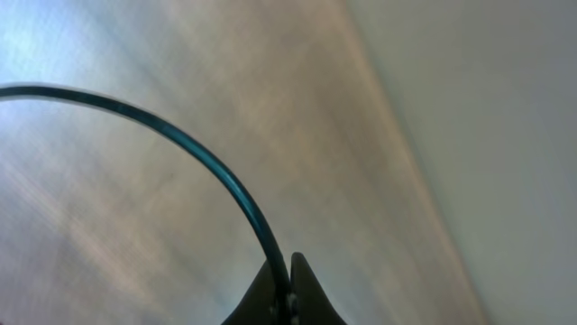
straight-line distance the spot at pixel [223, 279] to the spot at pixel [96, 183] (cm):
14.9
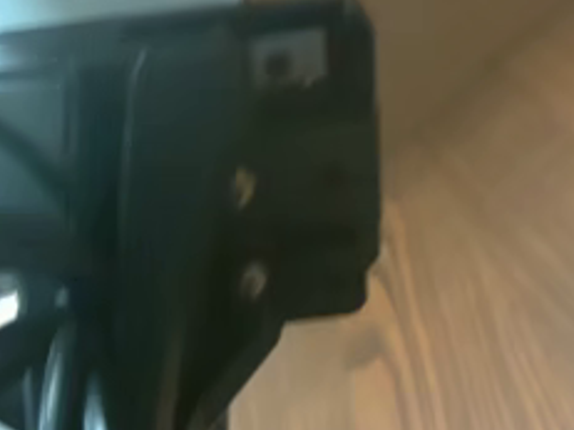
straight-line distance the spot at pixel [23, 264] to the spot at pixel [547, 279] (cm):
51.5
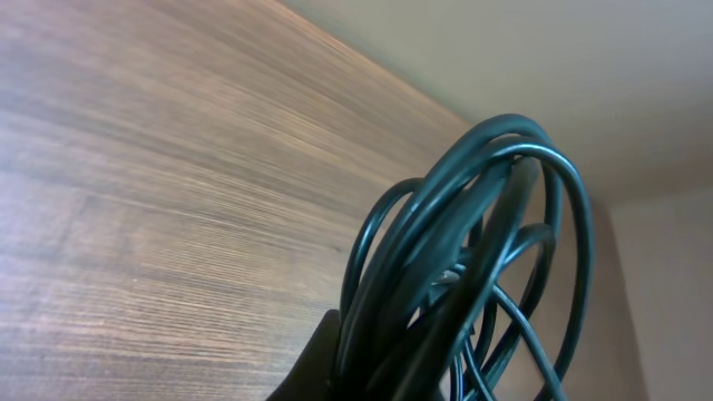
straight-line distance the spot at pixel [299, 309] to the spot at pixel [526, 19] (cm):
41.0
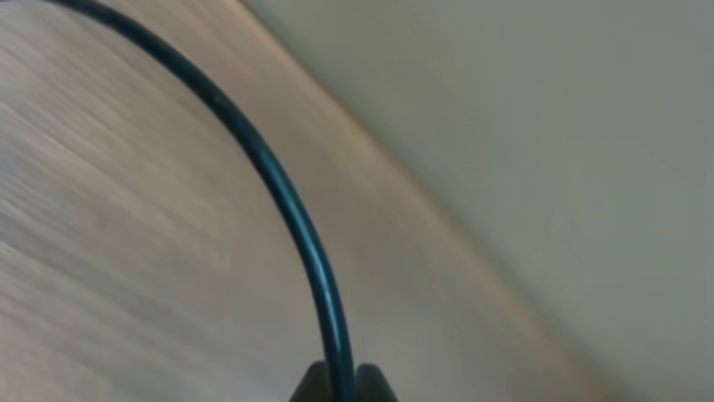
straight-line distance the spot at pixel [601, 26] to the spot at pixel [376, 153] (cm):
23.4
